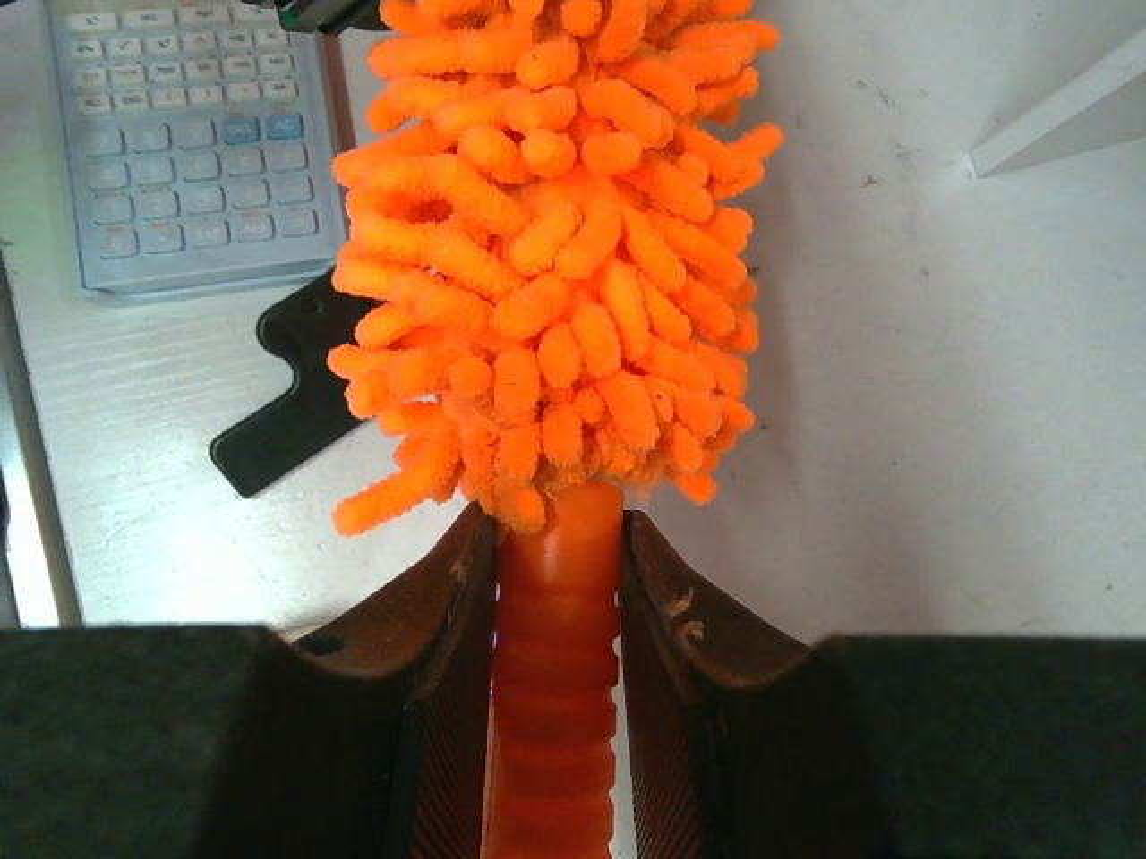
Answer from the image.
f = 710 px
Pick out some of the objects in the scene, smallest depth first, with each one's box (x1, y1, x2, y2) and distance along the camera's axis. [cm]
black plastic part: [210, 272, 376, 498], 21.1 cm
calculator: [45, 0, 346, 299], 21.3 cm

